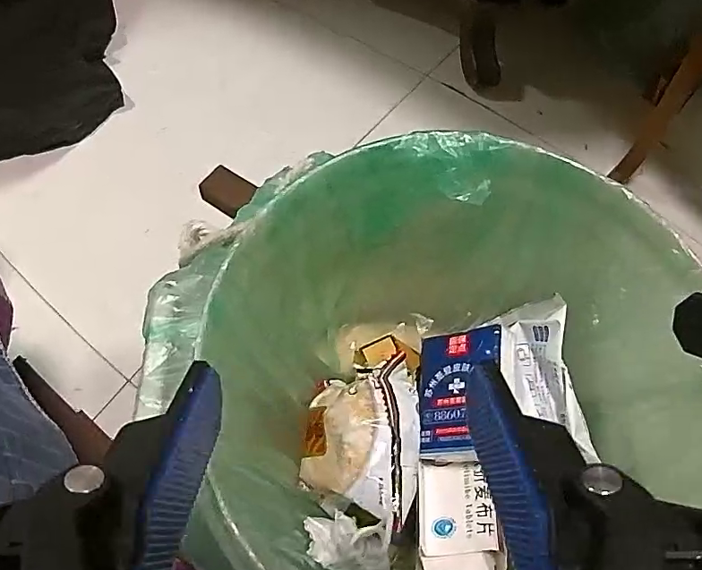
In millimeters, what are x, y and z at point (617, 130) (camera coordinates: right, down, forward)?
(551, -308, 1007)

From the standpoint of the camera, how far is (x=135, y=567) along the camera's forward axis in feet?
0.21

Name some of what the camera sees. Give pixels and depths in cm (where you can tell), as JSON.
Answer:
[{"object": "green bag", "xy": [436, 194], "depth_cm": 25.5}, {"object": "blue tissue pack", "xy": [458, 382]}, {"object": "crumpled white tissue", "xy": [346, 543], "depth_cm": 21.4}, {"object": "white medicine box", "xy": [458, 525], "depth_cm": 26.3}]

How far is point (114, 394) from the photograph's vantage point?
645mm

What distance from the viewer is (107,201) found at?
2.554 feet

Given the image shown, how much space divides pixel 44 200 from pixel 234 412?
0.73 metres

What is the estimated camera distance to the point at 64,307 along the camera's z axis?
0.69 m

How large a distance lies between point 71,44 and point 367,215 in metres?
0.92

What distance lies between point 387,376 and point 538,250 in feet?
0.34

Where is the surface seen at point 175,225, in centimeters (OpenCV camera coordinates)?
(-25.7, -8.4, 77.4)

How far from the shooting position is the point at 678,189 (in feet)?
3.15

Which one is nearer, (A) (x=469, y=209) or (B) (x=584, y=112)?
(A) (x=469, y=209)

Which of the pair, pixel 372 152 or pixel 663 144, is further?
pixel 663 144

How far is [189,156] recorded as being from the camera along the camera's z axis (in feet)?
2.75

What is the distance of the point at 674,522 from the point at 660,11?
1.36 m

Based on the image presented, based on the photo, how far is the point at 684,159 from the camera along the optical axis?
1.01 m

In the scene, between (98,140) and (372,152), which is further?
(98,140)

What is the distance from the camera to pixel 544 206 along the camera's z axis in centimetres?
26.2
